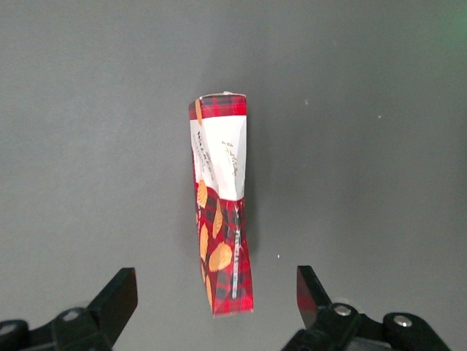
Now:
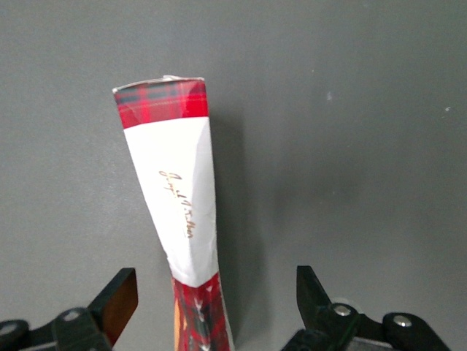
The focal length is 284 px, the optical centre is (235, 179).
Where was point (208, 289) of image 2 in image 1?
[241, 203]
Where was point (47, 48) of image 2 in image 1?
[127, 55]
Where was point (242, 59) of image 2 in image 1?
[253, 73]
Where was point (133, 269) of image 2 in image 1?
on the gripper
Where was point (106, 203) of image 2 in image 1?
[157, 162]
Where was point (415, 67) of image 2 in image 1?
[362, 87]
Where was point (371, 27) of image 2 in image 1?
[336, 58]
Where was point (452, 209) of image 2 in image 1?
[378, 182]
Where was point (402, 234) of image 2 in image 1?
[346, 196]
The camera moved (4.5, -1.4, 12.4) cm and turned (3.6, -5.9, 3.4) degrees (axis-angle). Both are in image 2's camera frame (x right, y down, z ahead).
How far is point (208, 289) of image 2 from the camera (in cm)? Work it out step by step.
Match in image 1: (241, 203)
Lens distortion: small
Without the rotation = (241, 203) rotated by (-3.6, 5.9, -3.4) degrees = (273, 220)
Disparity in y = 220 − 289 = -69 px
Pixels from centre = 220 − 179 = 41 px
Depth = (focal length × move down − pixels from centre × move ahead) ÷ disparity = (284 × (-1.4) − 41 × 12.4) ÷ (-69) = (-397.6 − 508.4) ÷ (-69) = -906 ÷ (-69) = 13.1 cm
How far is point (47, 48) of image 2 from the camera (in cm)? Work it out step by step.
Match in image 1: (127, 55)
Lens distortion: small
Without the rotation = (127, 55) rotated by (-3.6, 5.9, -3.4) degrees = (155, 85)
Disparity in x = 155 − 47 = 108 px
Pixels from centre = 155 − 235 = -80 px
Depth = (focal length × move right − pixels from centre × move ahead) ÷ disparity = (284 × 4.5 − (-80) × 12.4) ÷ 108 = (1278 − (-992)) ÷ 108 = 2270 ÷ 108 = 21.0 cm
